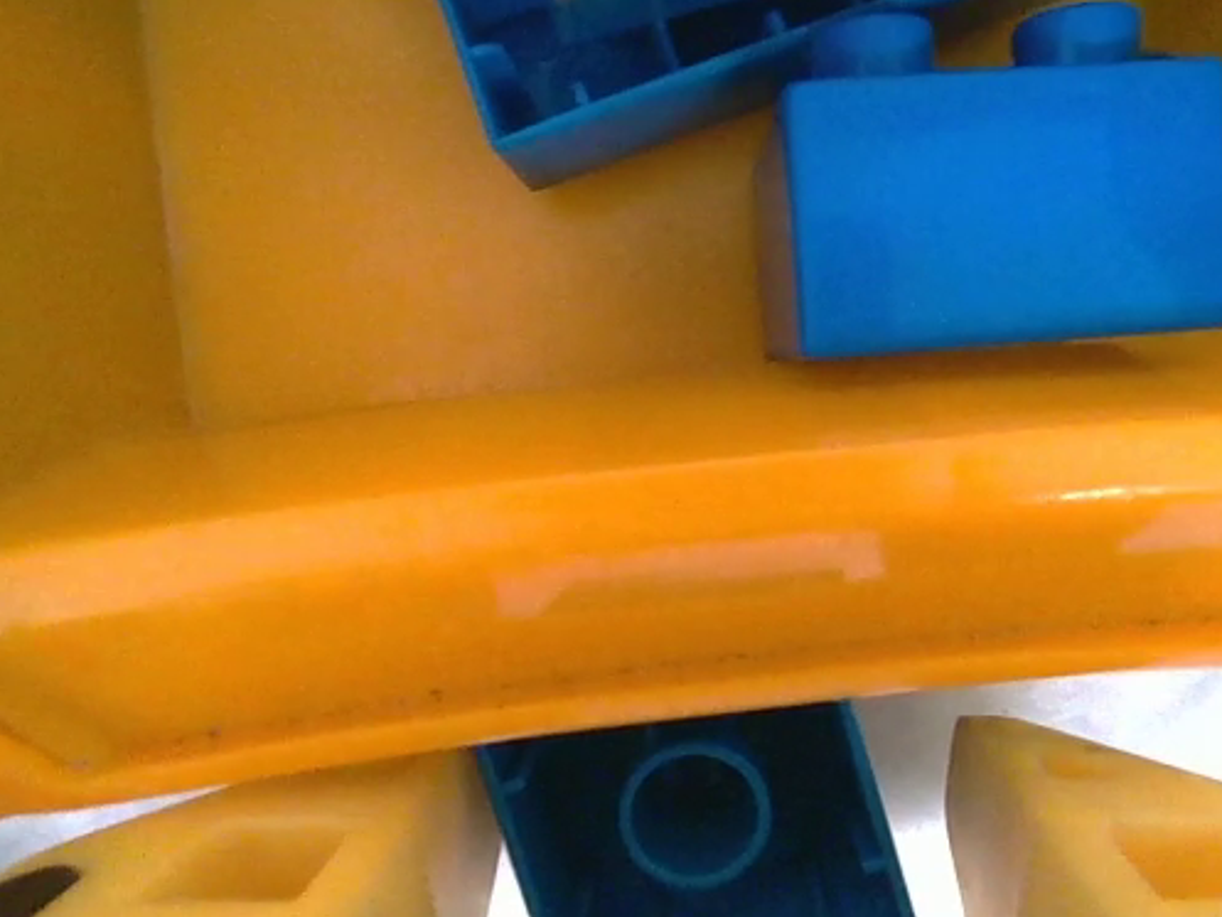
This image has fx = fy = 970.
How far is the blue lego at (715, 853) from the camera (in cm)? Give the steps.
Physical size: about 3.2 cm
Endpoints: (519, 880), (887, 831)
Size in the image = sqrt((887 - 519)^2 + (880 - 831)^2) = 371 px
Depth = focal length * physical size / size in the image = 970 * 3.2 / 371 = 8.4 cm
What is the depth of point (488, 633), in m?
0.06
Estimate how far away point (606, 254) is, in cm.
9.6
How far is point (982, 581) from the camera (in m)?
0.06
